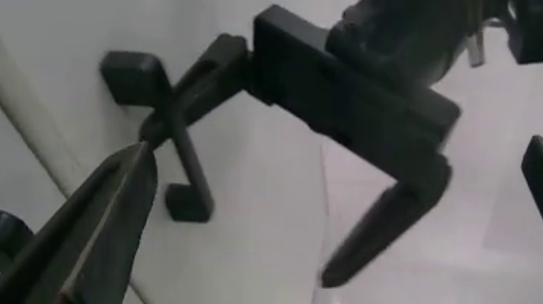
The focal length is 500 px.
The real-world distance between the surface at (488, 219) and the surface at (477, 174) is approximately 99 mm.
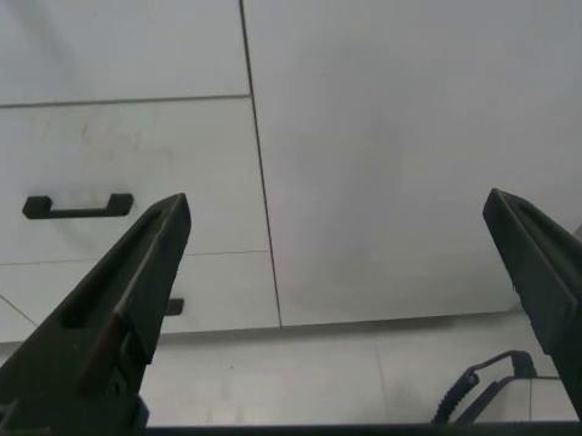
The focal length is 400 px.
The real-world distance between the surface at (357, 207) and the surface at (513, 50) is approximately 209 mm.
